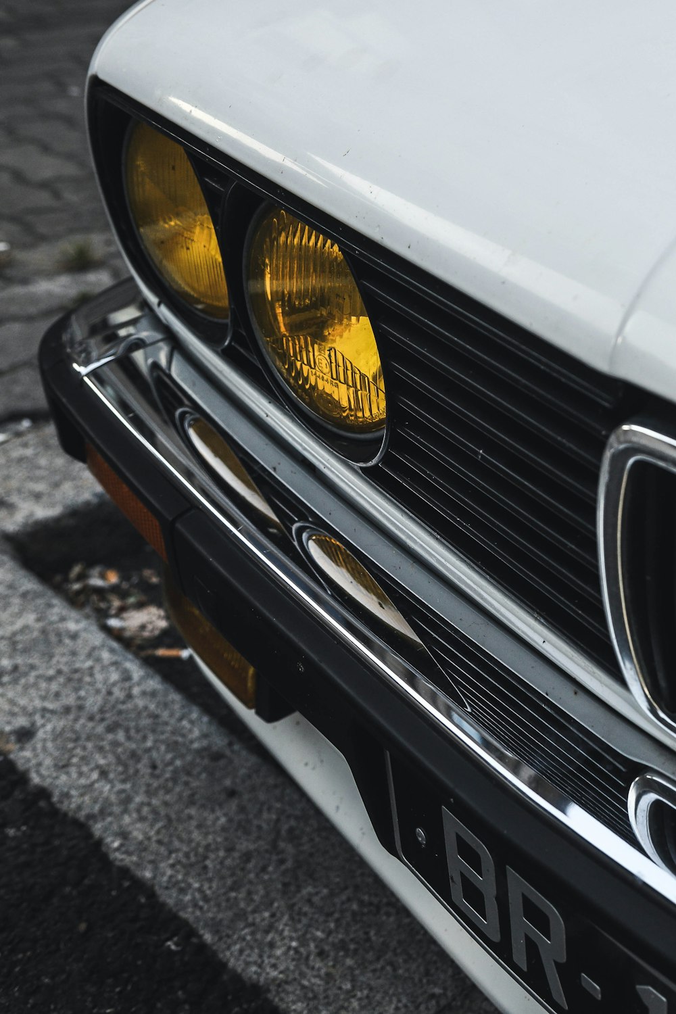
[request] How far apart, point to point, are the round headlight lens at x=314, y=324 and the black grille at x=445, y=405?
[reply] 127 mm
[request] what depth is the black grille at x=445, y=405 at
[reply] 796 mm
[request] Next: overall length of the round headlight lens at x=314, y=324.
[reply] 145 mm
